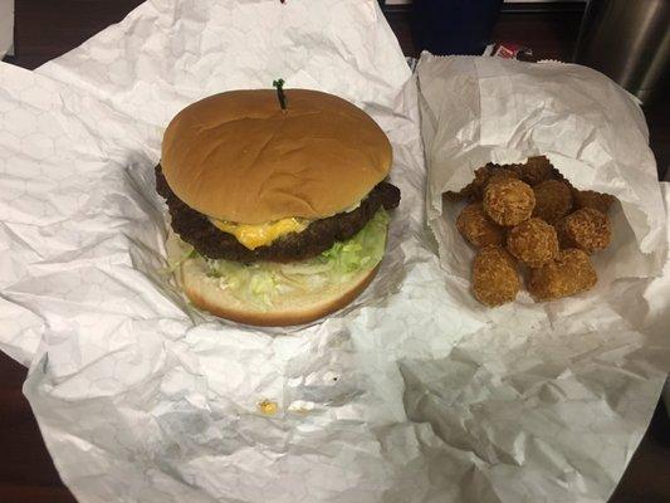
grip width for the hamburger located at (274, 203) = 0.120 m
the top bun located at (274, 155) long side = 0.115 m
depth reading for the melted cheese located at (260, 230) = 0.452 m
the beef patty located at (279, 245) size along longest axis = 0.112 m
